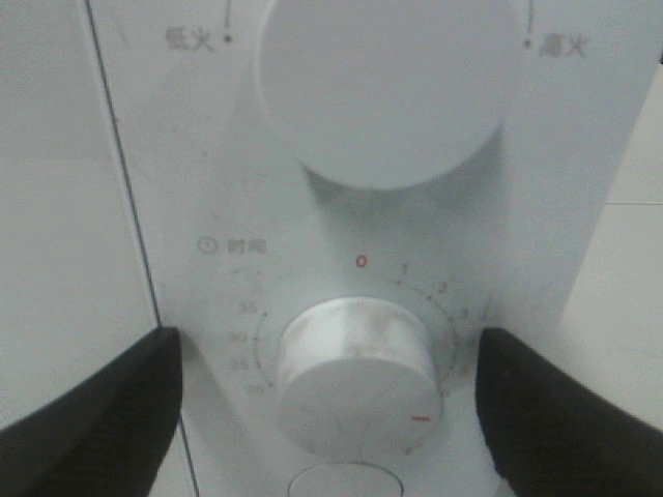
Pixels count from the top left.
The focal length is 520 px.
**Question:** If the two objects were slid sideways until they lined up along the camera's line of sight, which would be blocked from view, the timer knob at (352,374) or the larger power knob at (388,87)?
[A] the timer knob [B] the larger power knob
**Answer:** A

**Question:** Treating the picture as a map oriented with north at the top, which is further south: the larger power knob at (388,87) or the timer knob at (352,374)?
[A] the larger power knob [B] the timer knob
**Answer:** B

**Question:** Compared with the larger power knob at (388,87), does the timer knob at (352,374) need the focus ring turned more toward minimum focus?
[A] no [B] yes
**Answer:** A

